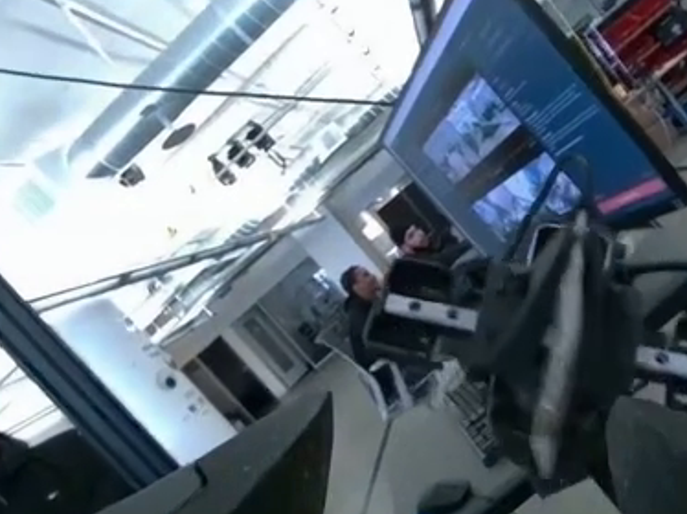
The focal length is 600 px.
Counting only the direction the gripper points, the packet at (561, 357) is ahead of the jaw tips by 13.7 cm.
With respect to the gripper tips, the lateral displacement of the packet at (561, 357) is 5.2 cm right.
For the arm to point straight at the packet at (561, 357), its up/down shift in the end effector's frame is 5.2 cm down.
